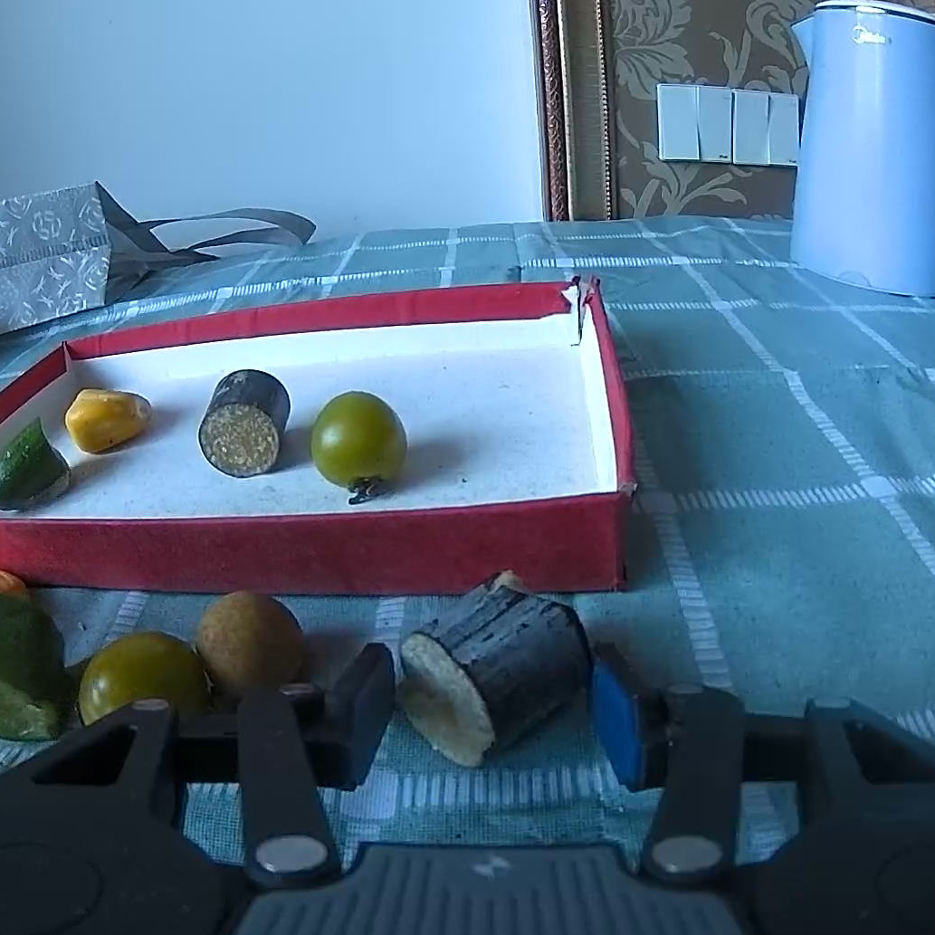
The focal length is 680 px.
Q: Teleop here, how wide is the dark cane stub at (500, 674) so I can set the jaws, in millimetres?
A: 30 mm.
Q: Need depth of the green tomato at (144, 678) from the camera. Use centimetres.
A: 14.1 cm.
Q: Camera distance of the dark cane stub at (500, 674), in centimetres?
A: 12.6 cm.
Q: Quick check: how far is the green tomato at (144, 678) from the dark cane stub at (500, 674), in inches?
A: 3.4 in.
